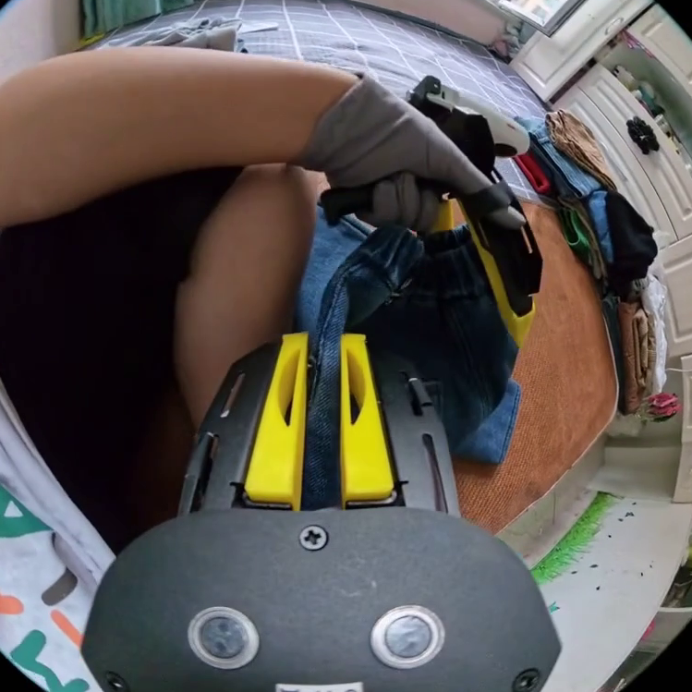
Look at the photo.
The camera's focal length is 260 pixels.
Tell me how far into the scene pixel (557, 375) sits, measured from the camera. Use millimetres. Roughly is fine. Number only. 442
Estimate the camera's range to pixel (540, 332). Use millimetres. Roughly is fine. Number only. 441
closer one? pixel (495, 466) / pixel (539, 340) pixel (495, 466)
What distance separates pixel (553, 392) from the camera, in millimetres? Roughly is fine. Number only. 428
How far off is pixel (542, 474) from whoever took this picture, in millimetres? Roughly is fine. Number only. 388
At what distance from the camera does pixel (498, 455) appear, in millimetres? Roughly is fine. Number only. 338
